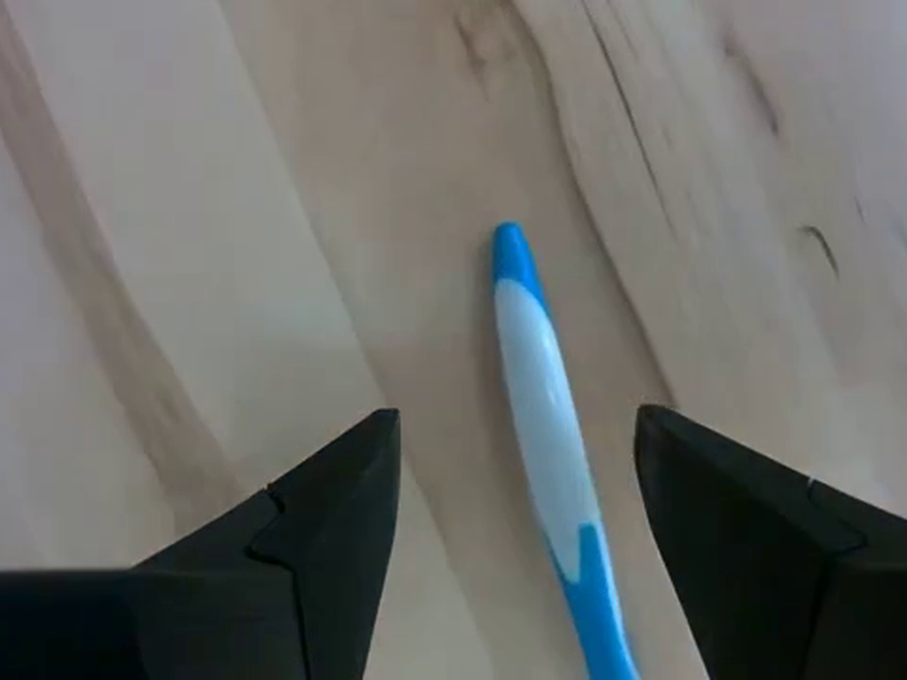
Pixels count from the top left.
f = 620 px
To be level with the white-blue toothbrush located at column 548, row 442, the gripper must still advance 0.3in.
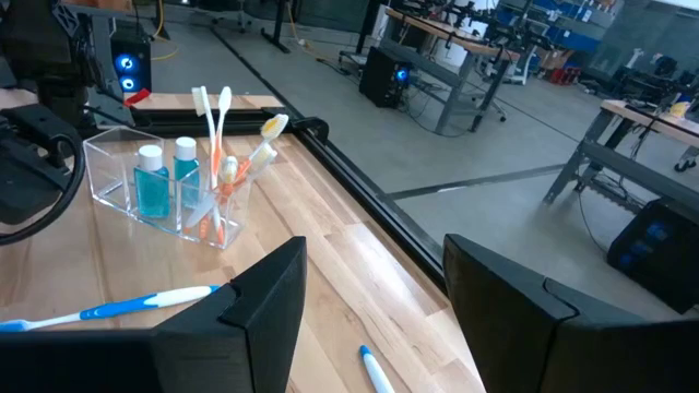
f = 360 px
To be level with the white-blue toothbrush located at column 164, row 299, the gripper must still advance 7.3in.
